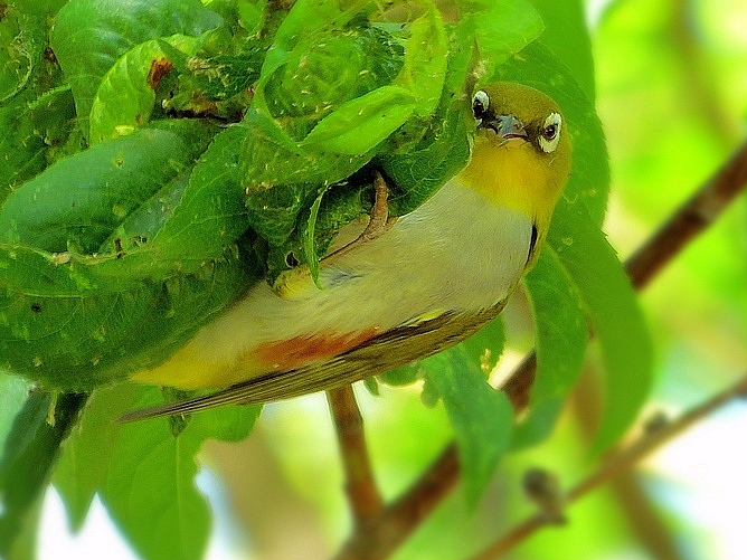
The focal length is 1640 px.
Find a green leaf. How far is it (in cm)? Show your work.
Position in the image: (583, 269)
Endpoints: (539, 41), (603, 447)
Size in pixels = √((603 − 539)² + (447 − 41)²) = 411 px
True size ≈ 8.8 cm
Distance = focal length × true size ÷ size in pixels = 1640 × 8.8 ÷ 411 = 35.1 cm
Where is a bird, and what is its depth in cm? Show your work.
Position in the image: (389, 273)
Endpoints: (124, 417), (570, 149)
Size in pixels = √((570 − 124)² + (417 − 149)²) = 520 px
True size ≈ 10.4 cm
Distance = focal length × true size ÷ size in pixels = 1640 × 10.4 ÷ 520 = 32.8 cm
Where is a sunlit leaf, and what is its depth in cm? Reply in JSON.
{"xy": [120, 28], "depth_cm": 27.5}
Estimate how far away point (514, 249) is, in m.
0.34
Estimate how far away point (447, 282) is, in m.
0.33
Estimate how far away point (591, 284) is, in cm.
35.3
